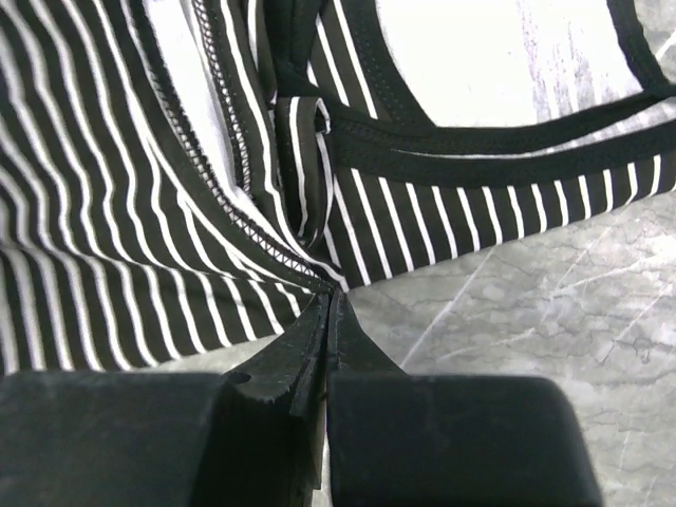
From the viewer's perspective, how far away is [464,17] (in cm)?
16.7

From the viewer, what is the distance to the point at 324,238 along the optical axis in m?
0.18

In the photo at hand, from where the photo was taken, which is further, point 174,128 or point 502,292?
point 502,292

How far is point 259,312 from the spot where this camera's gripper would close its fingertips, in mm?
45

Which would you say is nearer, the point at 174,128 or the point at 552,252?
the point at 174,128

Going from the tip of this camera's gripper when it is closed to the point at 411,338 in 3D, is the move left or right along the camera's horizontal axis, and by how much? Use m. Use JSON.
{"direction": "right", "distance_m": 0.035}

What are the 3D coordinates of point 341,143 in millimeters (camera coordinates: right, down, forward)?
(-2, -45, 171)

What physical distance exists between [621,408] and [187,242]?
0.701 feet

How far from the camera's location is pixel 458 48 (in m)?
0.17

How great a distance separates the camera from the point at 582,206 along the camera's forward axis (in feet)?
0.58

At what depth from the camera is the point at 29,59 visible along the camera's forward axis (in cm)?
16.0

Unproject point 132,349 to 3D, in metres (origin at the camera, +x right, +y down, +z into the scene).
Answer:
(-0.094, 0.043, 0.182)

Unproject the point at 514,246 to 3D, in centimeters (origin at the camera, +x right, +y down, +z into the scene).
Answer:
(7.4, -0.2, 18.3)

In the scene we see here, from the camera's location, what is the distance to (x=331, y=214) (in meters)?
0.17

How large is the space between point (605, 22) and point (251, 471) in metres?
0.21

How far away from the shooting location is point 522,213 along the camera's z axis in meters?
0.18

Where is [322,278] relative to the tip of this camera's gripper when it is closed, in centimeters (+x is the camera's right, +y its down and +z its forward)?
(-0.4, -0.8, 1.7)

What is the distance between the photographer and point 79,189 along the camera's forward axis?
17.0cm

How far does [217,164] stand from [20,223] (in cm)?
9.3

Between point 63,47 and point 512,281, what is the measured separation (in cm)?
20.8

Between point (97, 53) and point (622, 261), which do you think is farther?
point (622, 261)

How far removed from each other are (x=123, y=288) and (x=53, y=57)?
3.76 inches

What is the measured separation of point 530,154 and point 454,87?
0.142 feet

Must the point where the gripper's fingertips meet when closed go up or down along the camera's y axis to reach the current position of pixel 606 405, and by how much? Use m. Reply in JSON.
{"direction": "down", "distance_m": 0.055}

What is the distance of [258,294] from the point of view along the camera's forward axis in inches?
6.98
